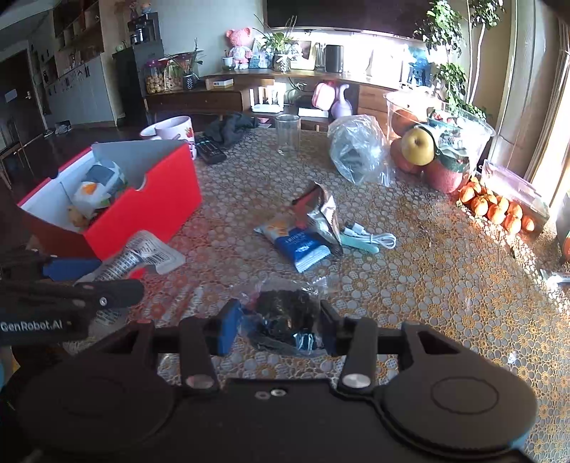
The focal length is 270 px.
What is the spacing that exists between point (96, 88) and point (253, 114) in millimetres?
2306

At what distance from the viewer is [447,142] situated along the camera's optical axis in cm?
42.1

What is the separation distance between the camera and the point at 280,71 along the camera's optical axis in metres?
1.614

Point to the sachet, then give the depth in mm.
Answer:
(143, 253), 198 mm

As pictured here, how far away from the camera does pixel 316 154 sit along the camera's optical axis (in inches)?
21.44

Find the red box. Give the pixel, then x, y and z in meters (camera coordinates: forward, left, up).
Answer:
(143,210), at (0.296, 0.169, 0.040)

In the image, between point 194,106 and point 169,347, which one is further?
point 194,106

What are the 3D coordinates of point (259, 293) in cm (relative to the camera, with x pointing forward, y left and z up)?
(13.8, 1.1, -2.7)

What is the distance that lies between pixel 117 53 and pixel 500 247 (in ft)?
10.369

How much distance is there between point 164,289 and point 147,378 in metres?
0.269

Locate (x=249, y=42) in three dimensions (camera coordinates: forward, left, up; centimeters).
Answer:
(166.7, 24.7, 160.4)

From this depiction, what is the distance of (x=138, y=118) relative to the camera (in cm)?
231.2

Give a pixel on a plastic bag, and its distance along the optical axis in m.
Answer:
(356,150), 0.423 m

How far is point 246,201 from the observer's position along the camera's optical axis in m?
0.423

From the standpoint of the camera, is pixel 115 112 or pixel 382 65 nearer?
pixel 382 65

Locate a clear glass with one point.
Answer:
(288, 134)

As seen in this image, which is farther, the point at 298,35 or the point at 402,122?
the point at 298,35

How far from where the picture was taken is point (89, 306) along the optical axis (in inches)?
4.40

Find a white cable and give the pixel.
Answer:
[371, 240]

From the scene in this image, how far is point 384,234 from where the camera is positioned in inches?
13.15

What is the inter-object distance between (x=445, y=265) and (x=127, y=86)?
3.010 meters

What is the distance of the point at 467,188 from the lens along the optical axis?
15.56 inches

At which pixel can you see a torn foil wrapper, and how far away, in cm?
(321,210), 30.3 cm
